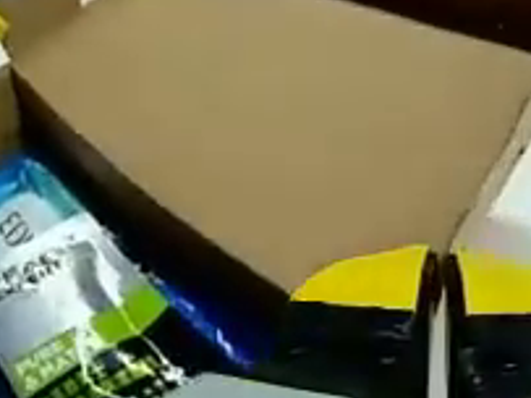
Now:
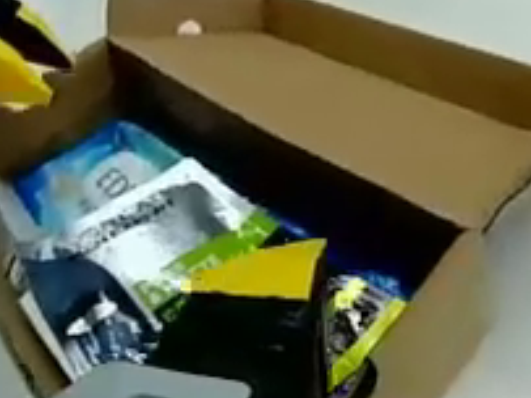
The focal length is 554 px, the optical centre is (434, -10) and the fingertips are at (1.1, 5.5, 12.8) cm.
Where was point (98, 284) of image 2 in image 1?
out of view
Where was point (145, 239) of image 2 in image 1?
[29, 307]
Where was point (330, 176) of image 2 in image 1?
[213, 260]
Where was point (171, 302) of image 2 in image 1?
[44, 390]
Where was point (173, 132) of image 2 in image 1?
[73, 176]
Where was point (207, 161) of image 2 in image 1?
[102, 215]
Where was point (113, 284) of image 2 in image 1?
out of view
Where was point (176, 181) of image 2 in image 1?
[69, 238]
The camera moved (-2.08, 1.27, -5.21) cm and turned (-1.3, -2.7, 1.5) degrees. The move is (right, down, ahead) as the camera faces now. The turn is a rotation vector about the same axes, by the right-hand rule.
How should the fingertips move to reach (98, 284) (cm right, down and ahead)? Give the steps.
Match in image 1: out of view, so can't triangulate
Depth ≈ 18.2 cm
Right of the camera ≈ -14.5 cm
Down from the camera ≈ 12.6 cm
Offset = (right, down, depth) - fingertips = (-14.5, 12.6, 18.2) - (1.1, 5.5, 12.8) = (-15.6, 7.1, 5.4) cm
Between the fingers? no
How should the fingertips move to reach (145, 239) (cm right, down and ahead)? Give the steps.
Match in image 1: (29, 307)
Lens distortion: too large to triangulate
Depth ≈ 21.2 cm
Right of the camera ≈ -13.4 cm
Down from the camera ≈ 11.5 cm
Offset = (right, down, depth) - fingertips = (-13.4, 11.5, 21.2) - (1.1, 5.5, 12.8) = (-14.5, 6.0, 8.4) cm
Between the fingers? no
